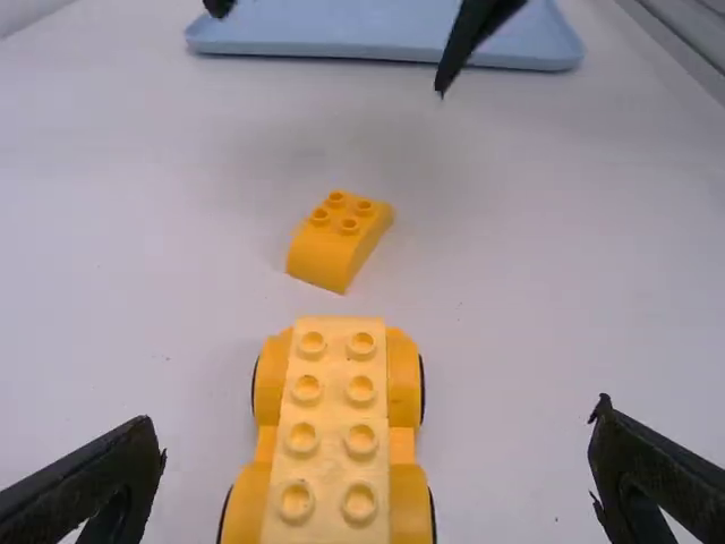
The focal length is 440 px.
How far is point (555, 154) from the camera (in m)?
0.310
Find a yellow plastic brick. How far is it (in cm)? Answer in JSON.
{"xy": [338, 237], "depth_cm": 21.3}
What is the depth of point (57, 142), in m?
0.308
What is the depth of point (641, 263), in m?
0.235
